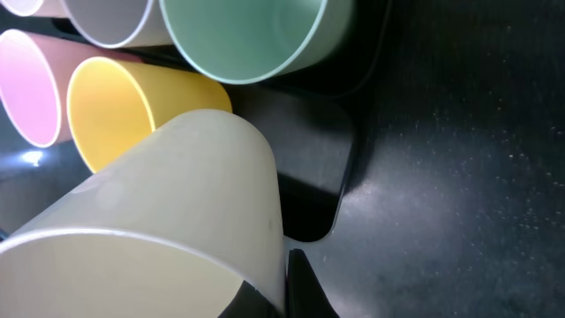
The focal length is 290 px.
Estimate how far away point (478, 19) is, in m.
0.140
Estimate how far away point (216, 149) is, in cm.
10.3
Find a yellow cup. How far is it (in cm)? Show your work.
Location: (173, 92)
Edge pixels: (70, 125), (188, 72)
Span in pixels = sqrt((188 - 70)^2 + (125 - 72)^2) = 129 px
Physical span ≈ 7.7 cm
Distance from the camera = focal length * physical span / span in pixels = 290 * 7.7 / 129 = 17.3 cm
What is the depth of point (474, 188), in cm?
16.2
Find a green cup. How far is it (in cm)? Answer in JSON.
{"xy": [245, 40], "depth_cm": 15.0}
